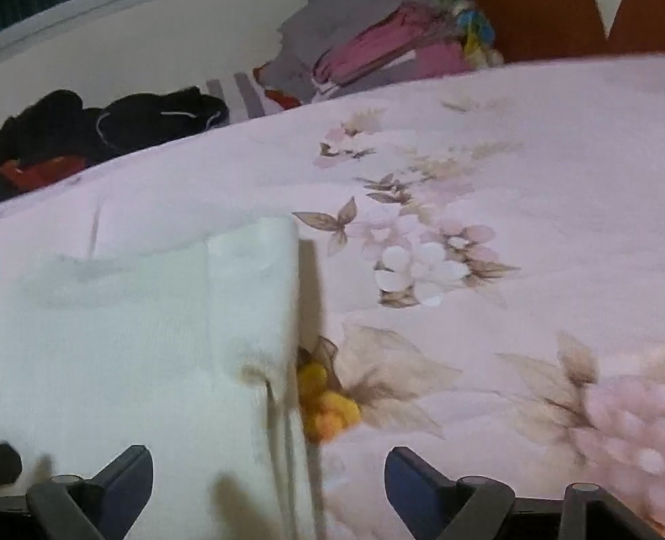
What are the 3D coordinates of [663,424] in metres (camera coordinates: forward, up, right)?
(0.197, -0.067, 0.165)

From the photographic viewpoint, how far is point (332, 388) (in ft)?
0.822

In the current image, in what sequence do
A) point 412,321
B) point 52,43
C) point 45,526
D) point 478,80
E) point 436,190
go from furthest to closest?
point 52,43
point 478,80
point 436,190
point 412,321
point 45,526

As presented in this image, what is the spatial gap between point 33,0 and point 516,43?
1.699m

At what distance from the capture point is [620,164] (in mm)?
384

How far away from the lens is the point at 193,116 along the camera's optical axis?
126.0 cm

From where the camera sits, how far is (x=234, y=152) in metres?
0.481

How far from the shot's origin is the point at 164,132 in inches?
46.91

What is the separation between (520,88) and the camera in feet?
1.753

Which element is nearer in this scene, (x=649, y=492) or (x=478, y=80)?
(x=649, y=492)

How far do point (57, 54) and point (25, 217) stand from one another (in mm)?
1539

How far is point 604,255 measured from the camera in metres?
0.299

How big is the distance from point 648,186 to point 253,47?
1729 mm

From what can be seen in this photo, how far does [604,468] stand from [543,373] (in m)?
0.061

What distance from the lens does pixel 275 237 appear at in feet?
1.066

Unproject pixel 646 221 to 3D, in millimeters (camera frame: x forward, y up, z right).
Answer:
(320, 43, 234)

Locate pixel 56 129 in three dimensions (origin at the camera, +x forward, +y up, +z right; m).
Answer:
(1.261, 0.433, -0.779)

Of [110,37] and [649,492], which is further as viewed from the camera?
[110,37]

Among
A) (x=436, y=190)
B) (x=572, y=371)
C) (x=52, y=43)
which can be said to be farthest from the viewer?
(x=52, y=43)

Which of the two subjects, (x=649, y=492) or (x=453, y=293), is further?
(x=453, y=293)

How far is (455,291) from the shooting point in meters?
0.294

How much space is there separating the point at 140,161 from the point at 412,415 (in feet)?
1.335

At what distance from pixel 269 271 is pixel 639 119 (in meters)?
0.438
